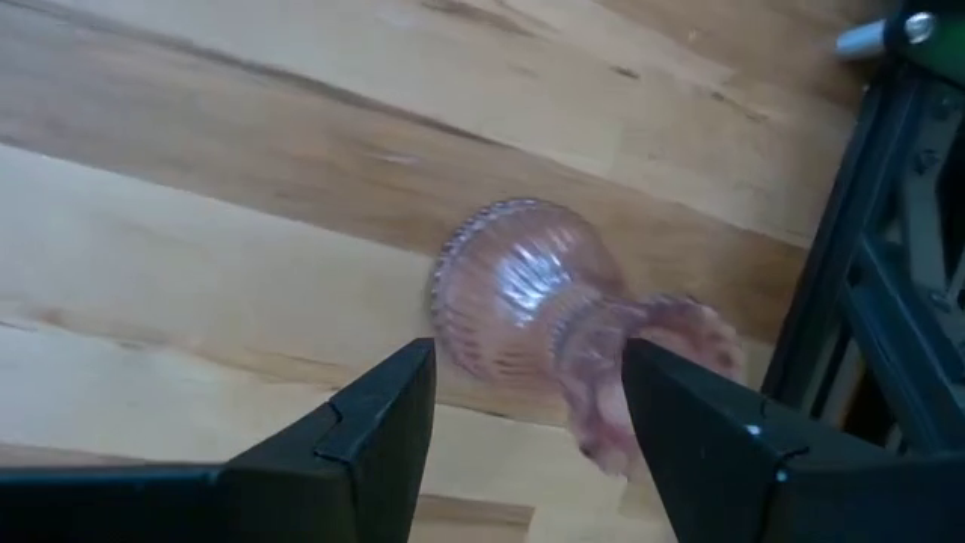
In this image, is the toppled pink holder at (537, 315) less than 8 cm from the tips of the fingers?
yes

